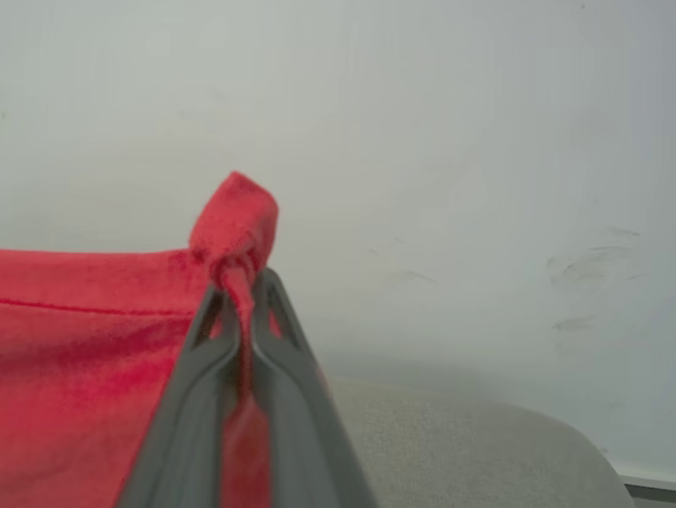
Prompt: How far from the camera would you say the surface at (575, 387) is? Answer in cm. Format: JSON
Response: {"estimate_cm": 70.1}

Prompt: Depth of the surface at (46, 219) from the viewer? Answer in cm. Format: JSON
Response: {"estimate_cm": 58.3}

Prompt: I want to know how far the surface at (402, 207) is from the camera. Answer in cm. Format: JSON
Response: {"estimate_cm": 55.7}

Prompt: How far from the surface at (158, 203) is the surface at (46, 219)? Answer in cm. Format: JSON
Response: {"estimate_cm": 18.8}

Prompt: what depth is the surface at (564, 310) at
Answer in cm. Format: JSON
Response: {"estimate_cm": 62.9}

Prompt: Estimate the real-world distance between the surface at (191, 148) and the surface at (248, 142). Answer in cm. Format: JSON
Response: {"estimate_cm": 7.3}

